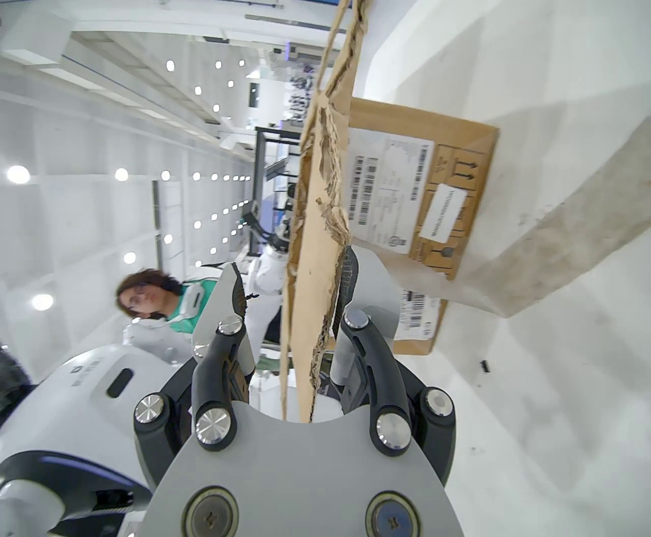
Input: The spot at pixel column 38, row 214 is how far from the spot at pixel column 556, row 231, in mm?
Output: 5093 millimetres
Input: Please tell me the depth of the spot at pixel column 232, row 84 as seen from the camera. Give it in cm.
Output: 563.8 centimetres
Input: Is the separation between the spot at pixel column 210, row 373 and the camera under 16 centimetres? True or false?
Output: true
